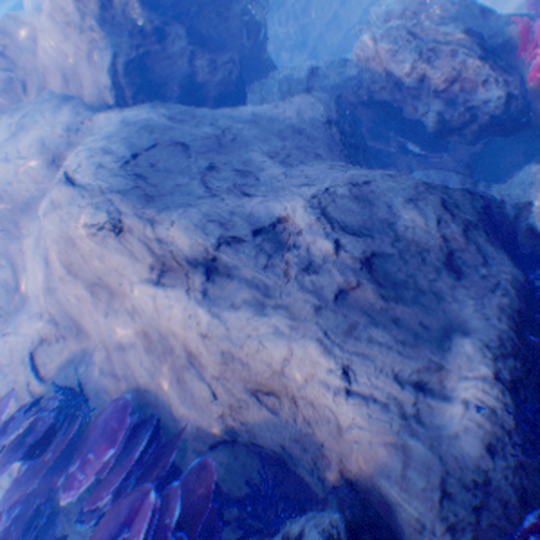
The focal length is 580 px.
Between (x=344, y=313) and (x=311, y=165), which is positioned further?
(x=311, y=165)

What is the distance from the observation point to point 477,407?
14.3ft

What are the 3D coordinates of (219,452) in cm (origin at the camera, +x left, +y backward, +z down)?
(44, -564, 164)

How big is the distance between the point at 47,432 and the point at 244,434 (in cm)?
252

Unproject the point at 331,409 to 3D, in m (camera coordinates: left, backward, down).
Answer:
(-0.50, -4.69, 1.06)

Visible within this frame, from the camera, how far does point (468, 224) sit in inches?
221

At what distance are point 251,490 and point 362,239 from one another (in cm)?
244

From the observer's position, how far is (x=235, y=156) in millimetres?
6563

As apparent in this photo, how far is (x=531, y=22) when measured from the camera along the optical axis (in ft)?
23.2

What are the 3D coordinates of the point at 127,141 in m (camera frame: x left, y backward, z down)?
(1.63, -6.68, -1.51)

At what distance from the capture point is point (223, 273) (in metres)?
5.42

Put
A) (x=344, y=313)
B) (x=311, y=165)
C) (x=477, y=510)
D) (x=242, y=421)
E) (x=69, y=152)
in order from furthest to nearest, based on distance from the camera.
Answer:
(x=69, y=152) → (x=311, y=165) → (x=242, y=421) → (x=344, y=313) → (x=477, y=510)

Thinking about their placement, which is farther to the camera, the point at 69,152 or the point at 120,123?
the point at 69,152

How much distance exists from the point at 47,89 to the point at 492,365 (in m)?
8.34

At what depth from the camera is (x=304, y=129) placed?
23.6 feet

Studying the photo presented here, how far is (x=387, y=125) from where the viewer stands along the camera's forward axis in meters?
8.63

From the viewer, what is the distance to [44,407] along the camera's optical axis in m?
6.98

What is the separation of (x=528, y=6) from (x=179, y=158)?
7.20 meters

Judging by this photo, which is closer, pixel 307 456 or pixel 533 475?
pixel 533 475

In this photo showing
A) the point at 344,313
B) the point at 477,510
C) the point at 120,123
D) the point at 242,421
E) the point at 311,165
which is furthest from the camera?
the point at 120,123

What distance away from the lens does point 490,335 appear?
185 inches

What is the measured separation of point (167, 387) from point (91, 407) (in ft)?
4.41

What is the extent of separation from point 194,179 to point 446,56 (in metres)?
3.74
